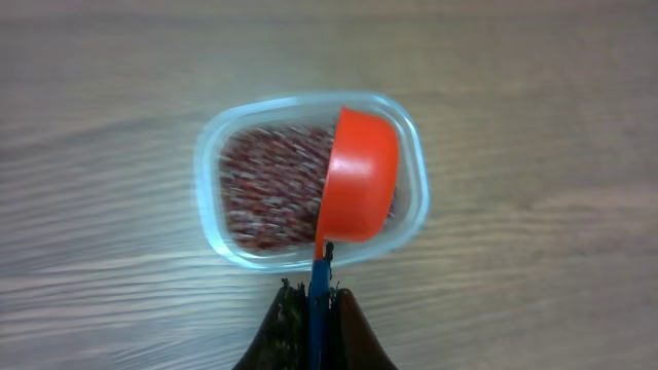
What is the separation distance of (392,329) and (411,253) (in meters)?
0.071

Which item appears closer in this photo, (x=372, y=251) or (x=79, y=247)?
(x=372, y=251)

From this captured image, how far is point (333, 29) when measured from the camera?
324 mm

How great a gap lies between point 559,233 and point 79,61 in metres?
0.480

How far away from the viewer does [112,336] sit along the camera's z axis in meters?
0.267

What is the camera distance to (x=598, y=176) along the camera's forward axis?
1.146 ft

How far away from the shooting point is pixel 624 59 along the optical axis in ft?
1.217

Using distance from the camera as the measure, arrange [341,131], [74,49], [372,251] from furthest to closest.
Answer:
[74,49], [372,251], [341,131]

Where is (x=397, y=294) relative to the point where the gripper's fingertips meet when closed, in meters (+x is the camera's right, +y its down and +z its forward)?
(0.065, 0.067, 0.210)

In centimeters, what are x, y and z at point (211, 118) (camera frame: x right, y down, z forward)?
(-10.3, -5.8, 29.7)

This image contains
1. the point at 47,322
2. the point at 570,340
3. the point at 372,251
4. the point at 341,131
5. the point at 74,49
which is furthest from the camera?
the point at 570,340

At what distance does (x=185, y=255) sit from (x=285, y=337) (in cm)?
24.7

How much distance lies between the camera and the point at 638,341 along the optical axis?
1.096 feet

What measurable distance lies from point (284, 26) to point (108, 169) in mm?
203

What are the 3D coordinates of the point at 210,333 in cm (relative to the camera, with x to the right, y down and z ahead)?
(-9.7, 12.6, 27.8)

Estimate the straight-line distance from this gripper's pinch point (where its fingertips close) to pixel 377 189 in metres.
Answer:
0.056

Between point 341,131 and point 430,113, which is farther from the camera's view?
point 430,113

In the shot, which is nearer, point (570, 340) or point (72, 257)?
point (72, 257)

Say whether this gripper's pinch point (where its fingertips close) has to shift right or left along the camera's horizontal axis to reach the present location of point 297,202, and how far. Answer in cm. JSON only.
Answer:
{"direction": "left", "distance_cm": 2.2}

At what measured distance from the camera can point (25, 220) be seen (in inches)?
10.49

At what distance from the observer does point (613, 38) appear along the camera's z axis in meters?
0.372

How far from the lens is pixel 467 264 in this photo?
317 mm

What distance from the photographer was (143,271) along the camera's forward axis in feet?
0.904

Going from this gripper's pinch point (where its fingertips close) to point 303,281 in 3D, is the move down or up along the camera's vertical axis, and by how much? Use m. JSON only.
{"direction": "down", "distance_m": 0.050}

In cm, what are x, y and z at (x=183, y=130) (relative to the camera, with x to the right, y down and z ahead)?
(-12.6, -4.7, 29.3)

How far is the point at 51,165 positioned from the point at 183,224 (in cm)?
11.7

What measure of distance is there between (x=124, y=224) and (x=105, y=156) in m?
0.060
